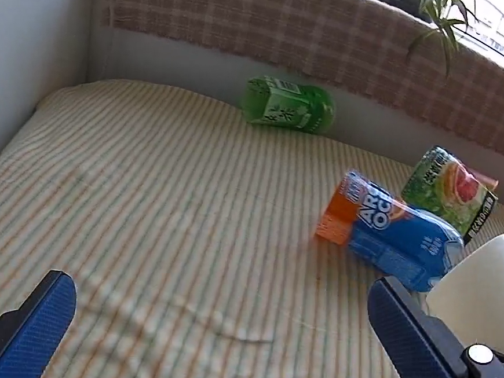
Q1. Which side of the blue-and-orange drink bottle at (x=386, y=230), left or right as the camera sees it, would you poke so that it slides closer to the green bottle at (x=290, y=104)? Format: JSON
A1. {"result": "right"}

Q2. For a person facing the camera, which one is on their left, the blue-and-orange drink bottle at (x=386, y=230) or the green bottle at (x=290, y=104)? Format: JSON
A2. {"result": "the blue-and-orange drink bottle"}

